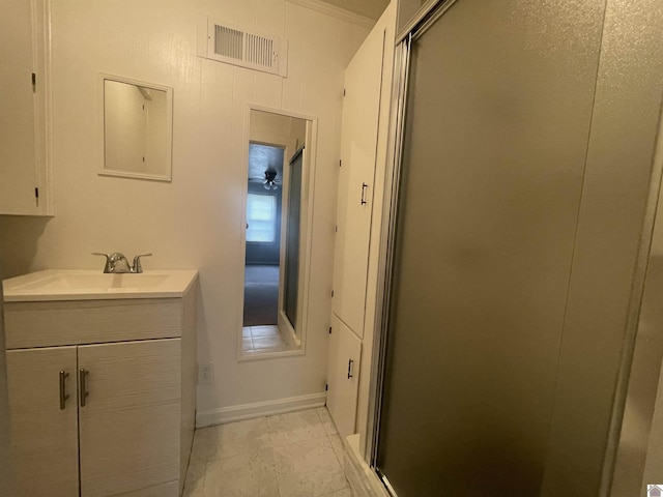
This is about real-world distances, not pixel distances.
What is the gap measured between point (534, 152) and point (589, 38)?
217 millimetres

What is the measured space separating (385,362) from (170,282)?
1.09 metres

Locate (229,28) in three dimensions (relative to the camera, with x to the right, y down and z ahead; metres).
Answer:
(-0.59, -1.27, 1.51)

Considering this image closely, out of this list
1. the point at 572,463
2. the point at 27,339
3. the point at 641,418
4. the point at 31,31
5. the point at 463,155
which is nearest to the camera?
the point at 641,418

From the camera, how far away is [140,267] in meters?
1.45

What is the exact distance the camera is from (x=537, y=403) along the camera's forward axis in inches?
23.1

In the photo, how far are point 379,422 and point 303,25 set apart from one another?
227 cm

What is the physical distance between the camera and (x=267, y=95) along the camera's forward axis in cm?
161

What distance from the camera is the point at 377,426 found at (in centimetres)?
117

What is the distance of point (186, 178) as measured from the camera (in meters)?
1.52

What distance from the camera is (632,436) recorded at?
444 millimetres

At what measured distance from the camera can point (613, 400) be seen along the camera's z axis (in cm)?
47

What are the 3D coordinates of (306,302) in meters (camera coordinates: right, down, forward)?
(-0.18, 0.38, 1.81)

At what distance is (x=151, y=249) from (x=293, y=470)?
4.73ft

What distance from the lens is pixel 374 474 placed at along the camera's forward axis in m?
1.14

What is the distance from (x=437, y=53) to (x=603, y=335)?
976 millimetres

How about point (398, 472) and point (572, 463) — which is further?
point (398, 472)

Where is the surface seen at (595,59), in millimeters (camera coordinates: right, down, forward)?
(513, -368, 507)

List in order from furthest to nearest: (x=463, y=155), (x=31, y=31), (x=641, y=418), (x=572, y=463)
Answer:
(x=31, y=31) > (x=463, y=155) > (x=572, y=463) > (x=641, y=418)

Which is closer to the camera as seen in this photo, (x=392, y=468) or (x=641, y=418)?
(x=641, y=418)

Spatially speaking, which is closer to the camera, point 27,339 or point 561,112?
point 561,112

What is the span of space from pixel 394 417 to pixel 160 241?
1520 mm

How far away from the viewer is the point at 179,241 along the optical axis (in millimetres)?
1540
